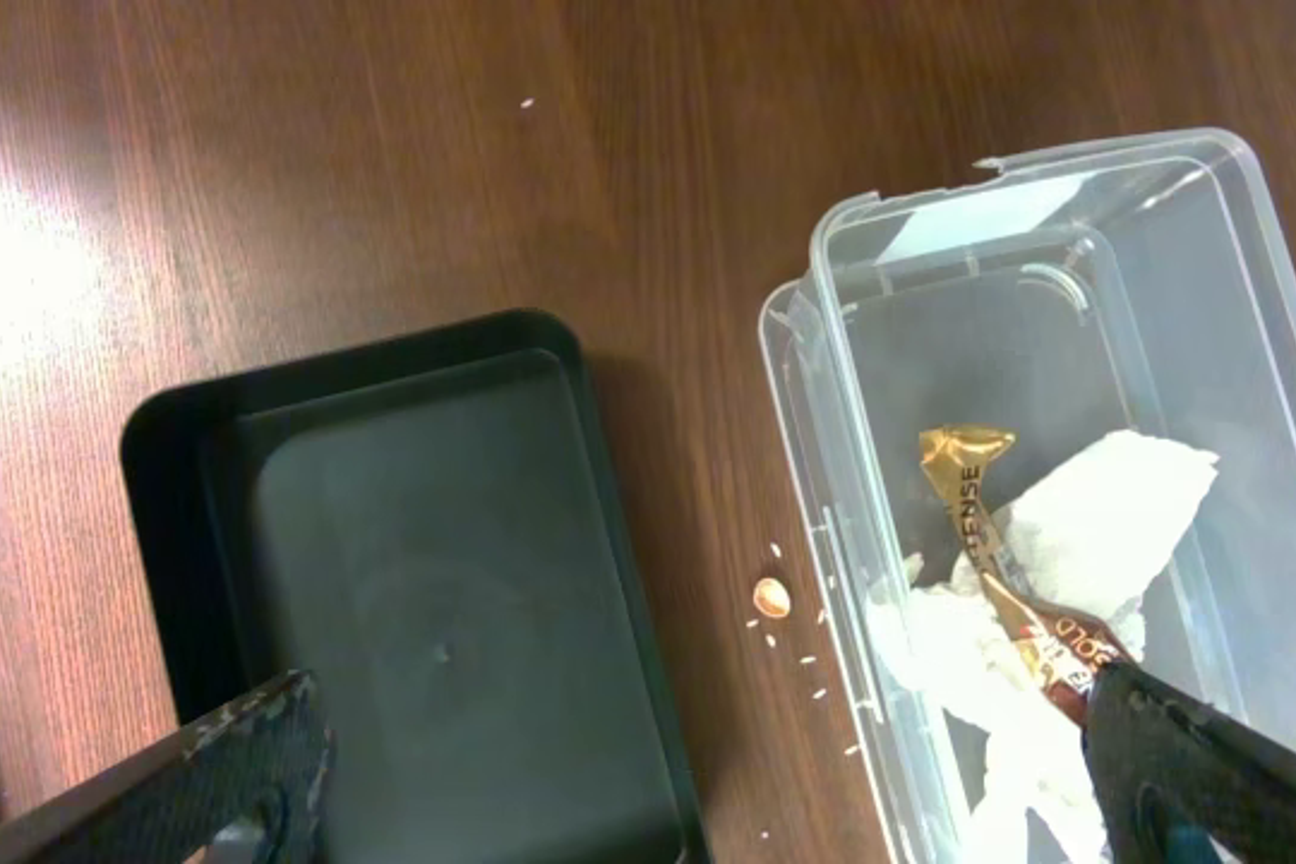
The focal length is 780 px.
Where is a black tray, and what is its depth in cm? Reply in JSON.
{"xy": [373, 490], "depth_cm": 35.2}
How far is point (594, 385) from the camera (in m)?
0.372
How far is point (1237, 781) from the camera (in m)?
0.069
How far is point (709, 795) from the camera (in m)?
0.360
